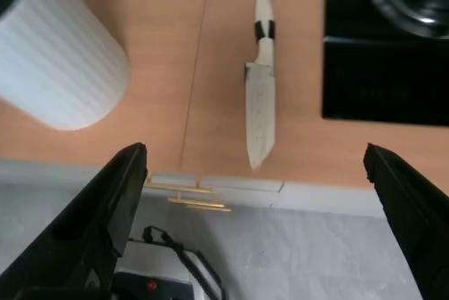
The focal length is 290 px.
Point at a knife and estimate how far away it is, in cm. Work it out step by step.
Location: (259, 107)
Edge pixels: (245, 84), (275, 84)
Size in pixels = 275 - 245 = 30 px
Actual size ≈ 4.3 cm
Depth = focal length × actual size / size in pixels = 290 × 4.3 / 30 = 41.6 cm
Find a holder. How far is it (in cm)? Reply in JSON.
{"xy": [51, 71], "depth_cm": 32.3}
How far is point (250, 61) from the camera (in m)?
0.450
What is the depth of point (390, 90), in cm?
42.2
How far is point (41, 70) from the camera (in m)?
0.316
